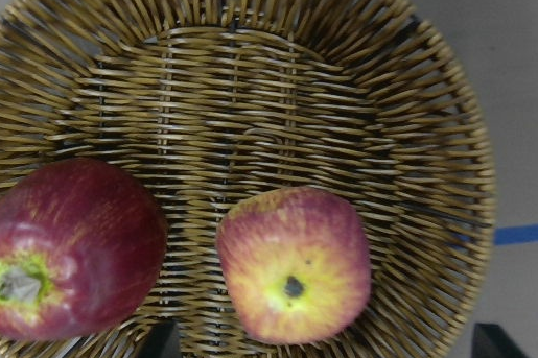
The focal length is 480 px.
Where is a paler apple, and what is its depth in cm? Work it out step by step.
Location: (291, 243)
Endpoints: (277, 189), (316, 340)
Span in the image = √((316 - 277)² + (340 - 189)²) = 156 px
Physical span ≈ 6.6 cm
Depth = focal length × physical span / span in the image = 480 × 6.6 / 156 = 20.3 cm
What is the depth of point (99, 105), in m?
0.242
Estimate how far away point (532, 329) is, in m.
0.280
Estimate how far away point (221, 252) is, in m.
0.205
